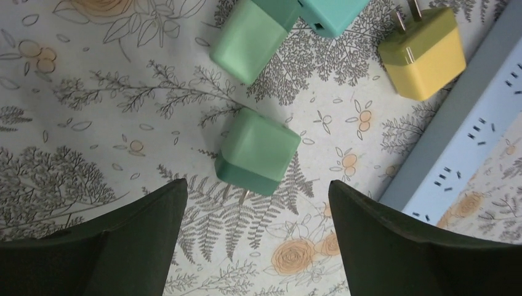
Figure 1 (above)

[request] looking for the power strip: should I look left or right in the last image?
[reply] Right.
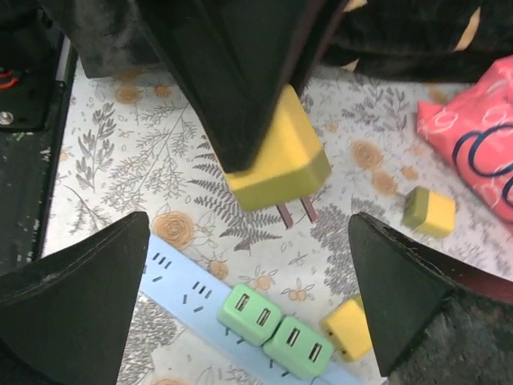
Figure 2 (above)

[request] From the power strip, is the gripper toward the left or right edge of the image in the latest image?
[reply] Right.
